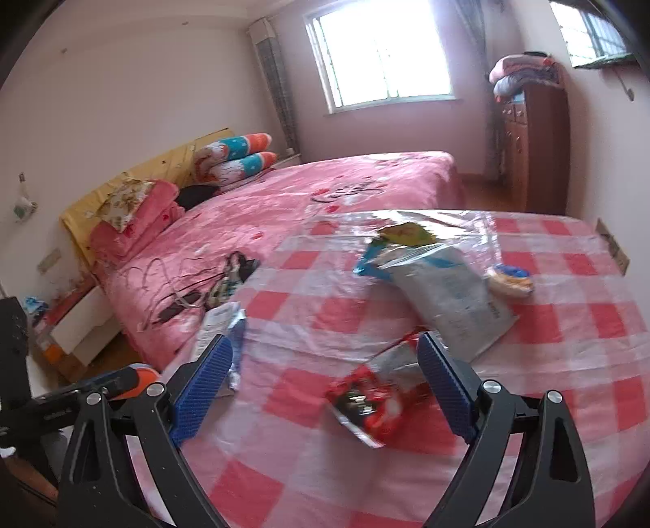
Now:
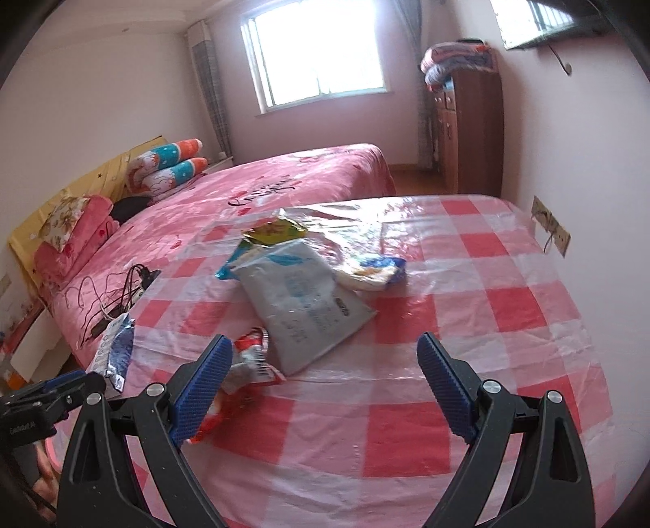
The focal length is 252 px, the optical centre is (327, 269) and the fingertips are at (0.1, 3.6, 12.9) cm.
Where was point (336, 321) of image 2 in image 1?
[490, 322]
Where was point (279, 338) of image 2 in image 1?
[447, 336]
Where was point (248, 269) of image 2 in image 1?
[403, 269]
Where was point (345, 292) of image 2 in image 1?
[495, 297]
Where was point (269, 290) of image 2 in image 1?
[432, 291]
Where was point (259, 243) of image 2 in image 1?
[393, 243]
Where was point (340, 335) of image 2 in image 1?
[494, 335]
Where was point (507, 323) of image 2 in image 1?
[603, 332]
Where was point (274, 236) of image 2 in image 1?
[405, 238]
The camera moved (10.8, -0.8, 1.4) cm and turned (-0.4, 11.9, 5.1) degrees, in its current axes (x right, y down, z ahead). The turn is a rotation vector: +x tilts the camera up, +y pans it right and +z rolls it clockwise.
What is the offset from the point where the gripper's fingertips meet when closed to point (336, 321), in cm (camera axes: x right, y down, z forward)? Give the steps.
Same point in image 1: (490, 322)
Lens distortion: too large to triangulate
Estimated depth ≈ 21.3 cm
Right of the camera = (x − centre x) × depth / focal length = (336 − 327) × 21.3 / 252 = 0.8 cm
Down from the camera = (y − centre y) × depth / focal length = (321 − 269) × 21.3 / 252 = 4.4 cm
Offset = (right, down, depth) − fingertips = (0.8, 4.4, 21.3) − (0.1, 3.6, 12.9) = (0.7, 0.8, 8.4) cm
Would closing now pinch that exact spot? no
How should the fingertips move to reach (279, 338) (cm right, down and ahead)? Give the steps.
Same point in image 1: (447, 336)
Lens distortion: too large to triangulate
Estimated depth ≈ 20.3 cm
Right of the camera ≈ -4.1 cm
Down from the camera ≈ 5.8 cm
Offset = (right, down, depth) − fingertips = (-4.1, 5.8, 20.3) − (0.1, 3.6, 12.9) = (-4.2, 2.2, 7.4) cm
Would closing now pinch that exact spot? no
